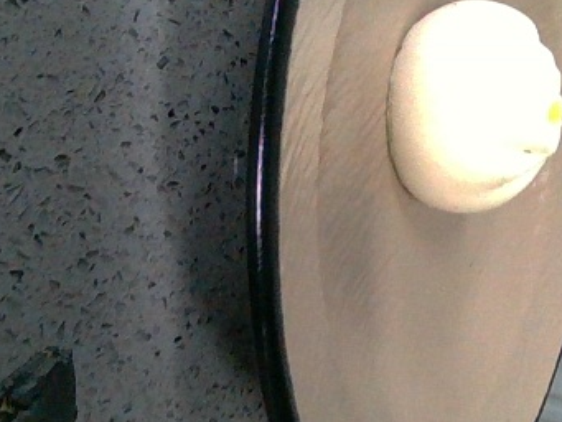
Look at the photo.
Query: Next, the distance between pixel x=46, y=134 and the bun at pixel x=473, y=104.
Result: About 3.9 in, straight-line.
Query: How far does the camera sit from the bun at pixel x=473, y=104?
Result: The depth is 6.3 in.
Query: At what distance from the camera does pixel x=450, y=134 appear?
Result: Its depth is about 6.4 in.
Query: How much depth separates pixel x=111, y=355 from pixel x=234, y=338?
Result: Roughly 1.3 in farther from the camera.
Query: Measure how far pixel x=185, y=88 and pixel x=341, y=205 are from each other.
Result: About 1.9 in, straight-line.
